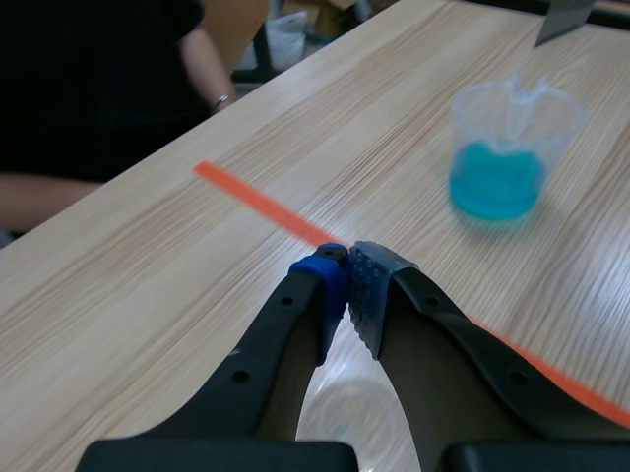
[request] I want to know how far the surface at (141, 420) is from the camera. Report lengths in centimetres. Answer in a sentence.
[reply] As far as I can tell, the surface at (141, 420) is 25.6 cm from the camera.
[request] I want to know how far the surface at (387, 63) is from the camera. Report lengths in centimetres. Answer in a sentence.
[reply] In this image, the depth of the surface at (387, 63) is roughly 52.8 cm.
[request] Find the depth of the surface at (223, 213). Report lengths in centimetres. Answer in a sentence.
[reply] The distance from the camera to the surface at (223, 213) is 37.2 cm.
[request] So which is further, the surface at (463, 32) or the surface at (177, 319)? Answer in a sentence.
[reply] Comparing the surface at (177, 319) and the surface at (463, 32), the more distant object is the surface at (463, 32).
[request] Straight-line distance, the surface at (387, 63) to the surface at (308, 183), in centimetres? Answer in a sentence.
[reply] Between the surface at (387, 63) and the surface at (308, 183), the distance is 25.6 cm.
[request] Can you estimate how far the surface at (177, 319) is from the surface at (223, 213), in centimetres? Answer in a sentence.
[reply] The distance from the surface at (223, 213) to the surface at (177, 319) is 11.4 cm.
